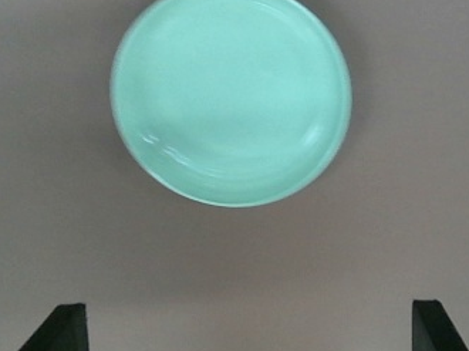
Operator: Figure out whether the green plate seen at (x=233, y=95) lies left or right of the hand.
A) left
B) right
Robot: A)
Operator: Give the vertical distance between the gripper's pointing direction and the green plate in the hand-mounted camera view.
A) up 3.6 cm
B) down 3.6 cm
Robot: A)
Operator: How far away along the pointing direction is the green plate from the gripper fingertips?
A) 32.6 cm
B) 18.2 cm
Robot: A)
